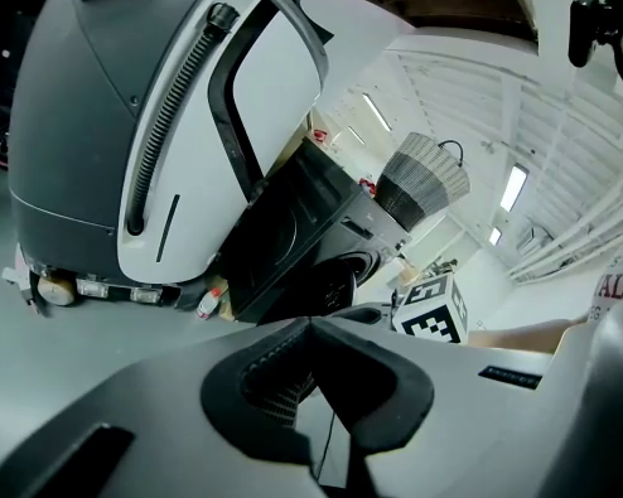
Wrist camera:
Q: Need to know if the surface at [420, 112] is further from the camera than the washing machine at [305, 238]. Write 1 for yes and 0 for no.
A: 1
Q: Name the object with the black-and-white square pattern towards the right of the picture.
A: It is a white cube with black-and-white fiducial markers on its sides.
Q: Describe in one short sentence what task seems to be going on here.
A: A gripper seems to be in use near some front-loading laundry machines, though the exact task isn't clear.
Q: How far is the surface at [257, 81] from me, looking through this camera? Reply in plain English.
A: The distance from the camera to the surface at [257, 81] comes out to 0.268 meters.
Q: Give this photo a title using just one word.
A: Workshop
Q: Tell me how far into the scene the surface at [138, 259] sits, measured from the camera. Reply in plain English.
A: The distance from the camera to the surface at [138, 259] is 0.405 meters.
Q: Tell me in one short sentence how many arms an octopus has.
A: An octopus has eight arms.
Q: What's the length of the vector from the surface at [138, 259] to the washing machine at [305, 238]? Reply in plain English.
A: Measured point to point, the surface at [138, 259] and the washing machine at [305, 238] are 0.518 meters apart.
